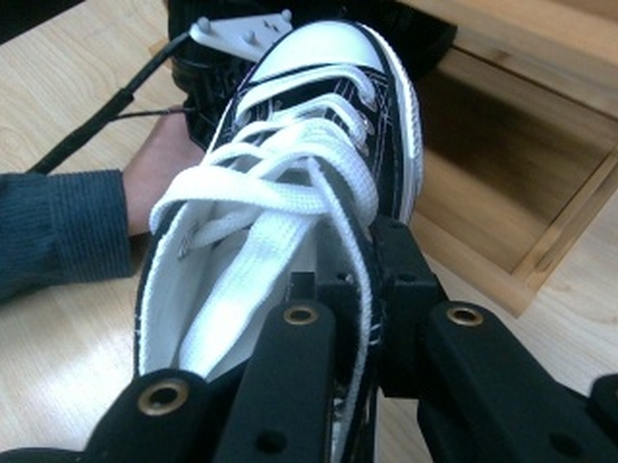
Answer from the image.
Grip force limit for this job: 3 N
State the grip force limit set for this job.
The grip force limit is 3 N.
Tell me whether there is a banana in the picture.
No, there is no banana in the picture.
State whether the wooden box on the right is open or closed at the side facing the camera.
Open
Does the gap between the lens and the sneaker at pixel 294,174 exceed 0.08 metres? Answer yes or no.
yes
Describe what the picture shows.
A black robotic gripper holds a black and white canvas sneaker with white laces above a light wooden surface, beside a wooden box and a person's arm in a dark sleeve.
